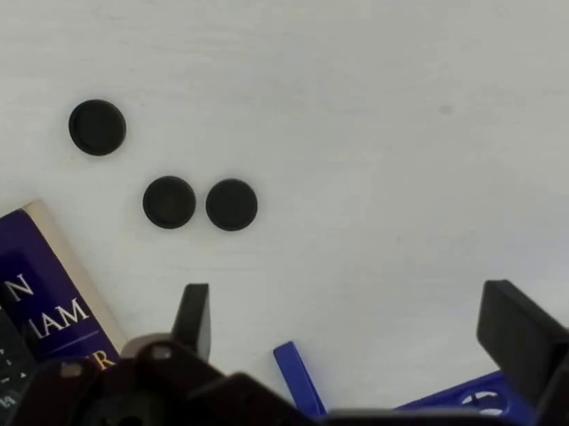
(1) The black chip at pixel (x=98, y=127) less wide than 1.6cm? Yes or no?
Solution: No
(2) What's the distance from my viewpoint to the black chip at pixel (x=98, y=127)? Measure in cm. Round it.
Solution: 29cm
